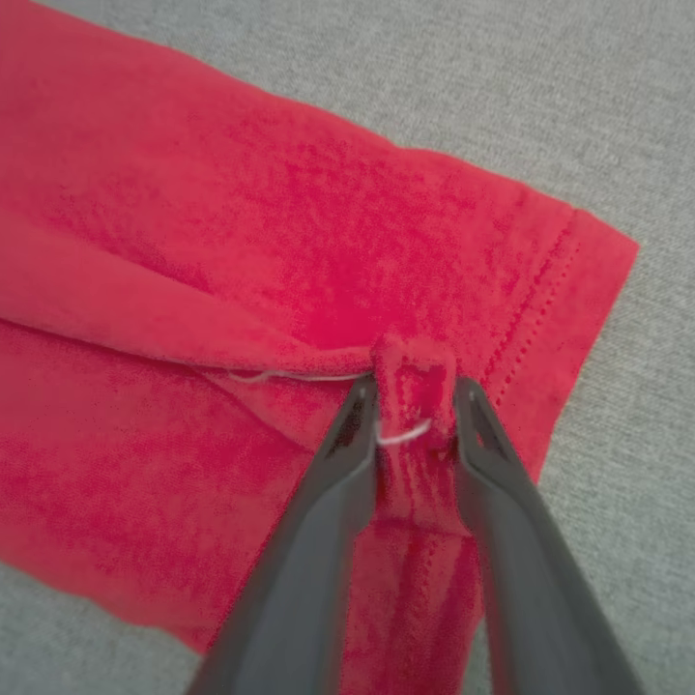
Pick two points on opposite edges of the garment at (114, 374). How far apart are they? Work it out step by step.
True size ≈ 13.7 cm
Edge pixels: (38, 577), (228, 76)
Size in the image = sqrt((228 - 38)^2 + (577 - 76)^2) = 536 px
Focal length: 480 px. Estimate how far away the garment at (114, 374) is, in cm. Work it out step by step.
Depth = focal length * true size / size in the image = 480 * 13.7 / 536 = 12.3 cm
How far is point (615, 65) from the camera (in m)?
0.152
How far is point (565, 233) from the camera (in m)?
0.117
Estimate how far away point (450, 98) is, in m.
0.145
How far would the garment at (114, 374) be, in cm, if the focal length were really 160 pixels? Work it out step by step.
Depth = focal length * true size / size in the image = 160 * 13.7 / 536 = 4.1 cm
